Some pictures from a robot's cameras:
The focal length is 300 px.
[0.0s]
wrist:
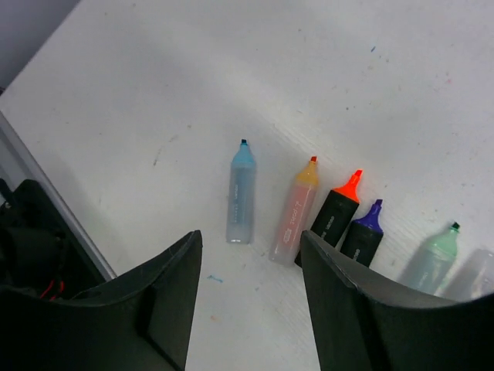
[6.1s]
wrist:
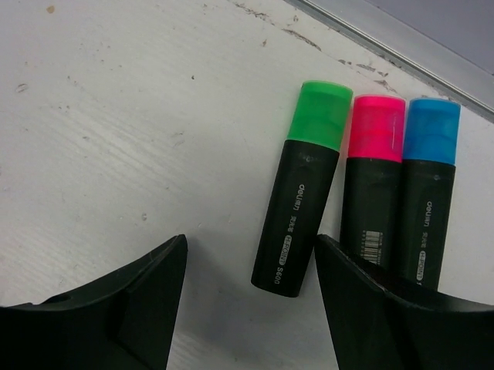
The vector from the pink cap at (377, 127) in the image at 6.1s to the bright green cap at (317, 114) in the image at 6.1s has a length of 1.2 inches.
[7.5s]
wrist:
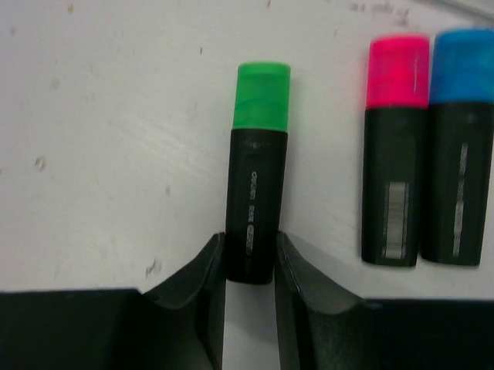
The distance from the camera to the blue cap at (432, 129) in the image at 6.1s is 5.9 inches.
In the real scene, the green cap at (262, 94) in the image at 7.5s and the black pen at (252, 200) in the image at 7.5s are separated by 1.9 inches, point to point.
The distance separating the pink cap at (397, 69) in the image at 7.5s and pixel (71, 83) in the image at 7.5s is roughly 6.8 inches.
